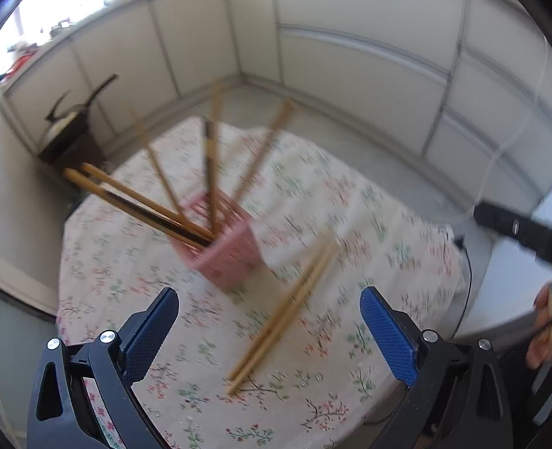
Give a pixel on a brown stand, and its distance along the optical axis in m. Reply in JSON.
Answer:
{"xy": [83, 155], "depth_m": 0.623}

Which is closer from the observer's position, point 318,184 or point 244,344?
point 244,344

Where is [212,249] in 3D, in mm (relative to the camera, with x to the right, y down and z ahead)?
(-57, 23, 195)

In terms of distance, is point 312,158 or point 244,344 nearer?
point 244,344

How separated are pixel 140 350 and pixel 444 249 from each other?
0.379 m

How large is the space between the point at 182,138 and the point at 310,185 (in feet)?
1.035

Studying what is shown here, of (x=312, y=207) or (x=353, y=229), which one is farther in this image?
(x=312, y=207)

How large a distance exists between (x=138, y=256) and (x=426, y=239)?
0.450 m

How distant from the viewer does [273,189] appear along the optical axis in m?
0.358

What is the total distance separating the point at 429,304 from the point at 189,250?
0.304m

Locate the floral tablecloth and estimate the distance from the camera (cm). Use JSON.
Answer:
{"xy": [343, 208], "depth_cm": 32.8}

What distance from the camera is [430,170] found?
645mm

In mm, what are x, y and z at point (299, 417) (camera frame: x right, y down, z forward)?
(28, 218, 183)

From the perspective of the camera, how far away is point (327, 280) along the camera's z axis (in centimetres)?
27.3

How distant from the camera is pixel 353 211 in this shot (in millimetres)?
324

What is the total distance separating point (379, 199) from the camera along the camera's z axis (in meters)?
0.333

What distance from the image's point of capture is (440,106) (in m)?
0.453

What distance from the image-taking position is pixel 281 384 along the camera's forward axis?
20.8 cm

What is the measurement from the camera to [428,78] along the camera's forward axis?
0.428 metres

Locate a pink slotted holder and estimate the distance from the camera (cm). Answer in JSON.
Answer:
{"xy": [227, 252], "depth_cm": 21.1}
